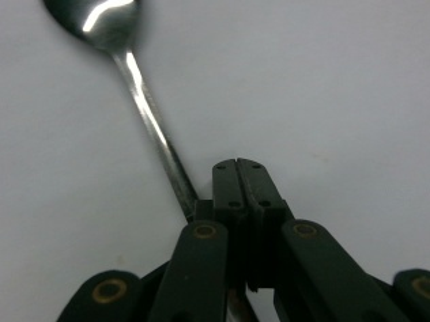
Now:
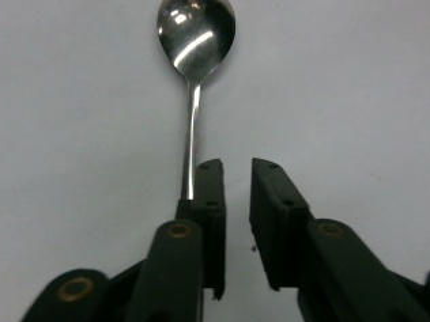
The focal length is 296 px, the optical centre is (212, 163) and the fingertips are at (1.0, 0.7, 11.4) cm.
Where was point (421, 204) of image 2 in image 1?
[383, 185]
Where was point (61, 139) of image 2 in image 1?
out of view
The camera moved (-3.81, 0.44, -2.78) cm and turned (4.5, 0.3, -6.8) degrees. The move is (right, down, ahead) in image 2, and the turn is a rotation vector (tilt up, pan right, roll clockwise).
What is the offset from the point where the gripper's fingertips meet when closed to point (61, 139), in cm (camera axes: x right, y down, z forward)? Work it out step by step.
In image 1: out of view, so can't triangulate
Depth ≈ 13.2 cm
Right of the camera = (x - centre x) × depth / focal length = (61 - 212) × 13.2 / 296 = -6.7 cm
Down from the camera = (y - centre y) × depth / focal length = (139 - 163) × 13.2 / 296 = -1.1 cm
From the fingertips = (right, down, depth) - fingertips = (-6.7, -1.1, 13.2) - (1.0, 0.7, 11.4) = (-7.7, -1.8, 1.8) cm
Is that point where the fingertips would close? no
